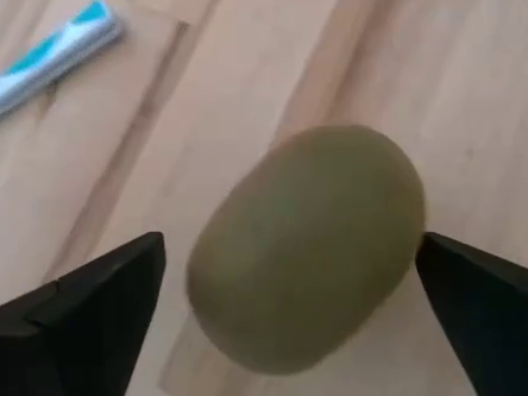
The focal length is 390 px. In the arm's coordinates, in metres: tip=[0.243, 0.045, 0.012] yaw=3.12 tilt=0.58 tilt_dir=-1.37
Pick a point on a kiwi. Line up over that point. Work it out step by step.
Kiwi: pixel (305, 205)
Spot straight below the gripper: (294, 252)
Gap right in the image ~ 0.004 m
Gap up in the image ~ 0.010 m
Image right, in the arm's axes = (cos(yaw), sin(yaw)) = (cos(3.12), sin(3.12)) = (-1.000, 0.022)
Image up, in the arm's axes = (-sin(yaw), cos(yaw)) = (-0.022, -1.000)
Move = gap right * image right + gap up * image up = 0.004 * (-1.000, 0.022) + 0.010 * (-0.022, -1.000) = (-0.004, -0.010) m
Target = tip + move = (0.243, 0.045) + (-0.004, -0.010) = (0.239, 0.035) m
Length of the move = sqrt((-0.004)**2 + (-0.010)**2) = 0.011 m
Lined up before moving (within 0.02 m)? 0.011 < 0.02, so yes
